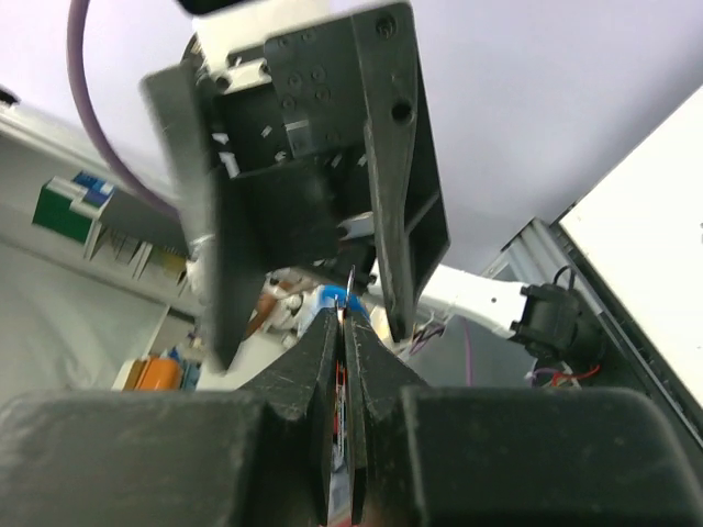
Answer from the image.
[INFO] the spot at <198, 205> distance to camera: 0.166 metres
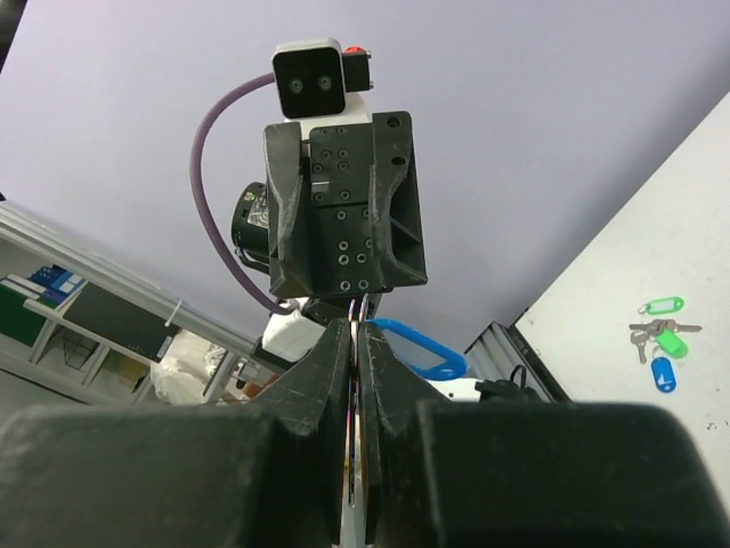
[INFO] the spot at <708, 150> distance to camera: 0.673 metres
